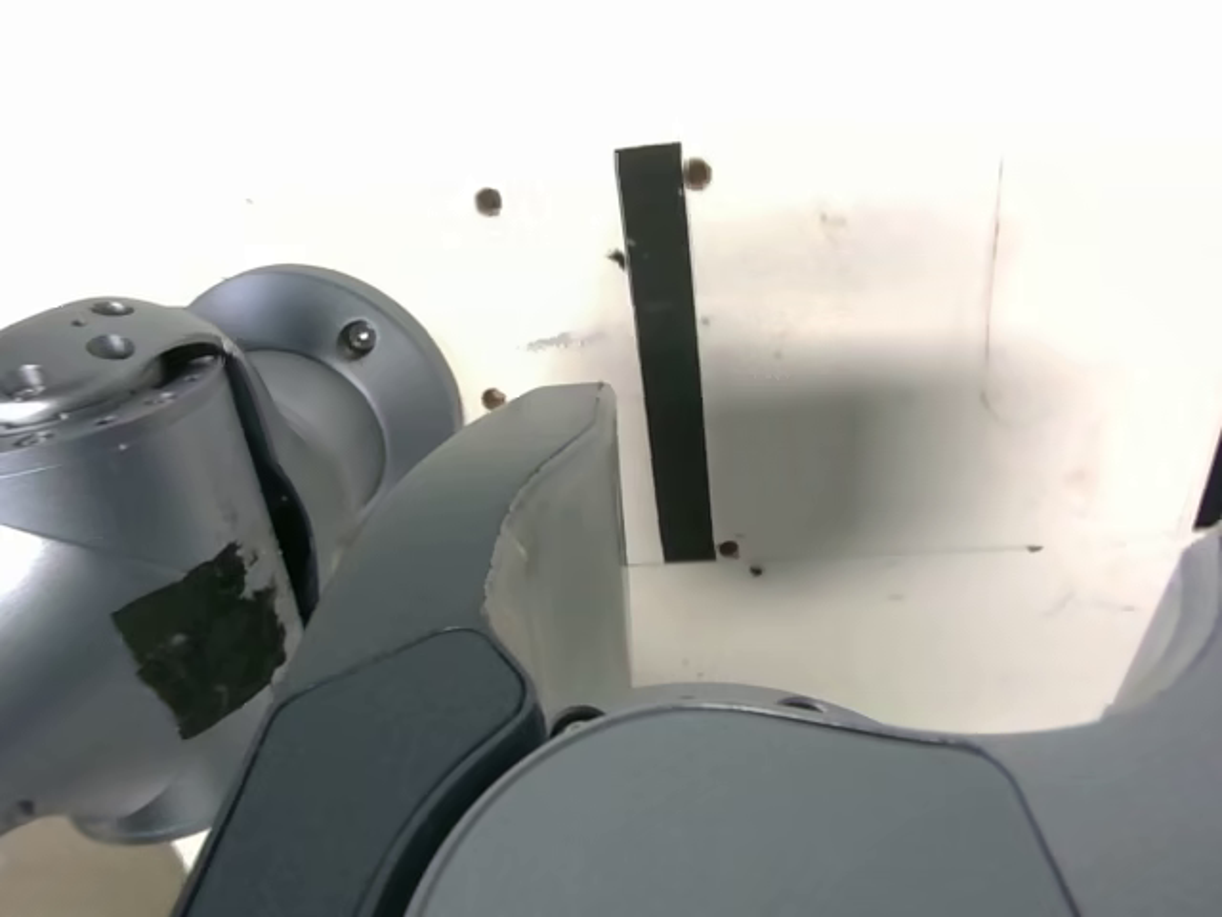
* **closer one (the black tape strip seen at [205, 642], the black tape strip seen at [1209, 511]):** the black tape strip seen at [205, 642]
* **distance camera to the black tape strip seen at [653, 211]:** 227 mm
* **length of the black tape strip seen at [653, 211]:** 147 mm
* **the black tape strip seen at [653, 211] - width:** 19 mm
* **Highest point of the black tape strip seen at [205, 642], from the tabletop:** 123 mm
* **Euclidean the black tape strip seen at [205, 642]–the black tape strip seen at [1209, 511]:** 318 mm
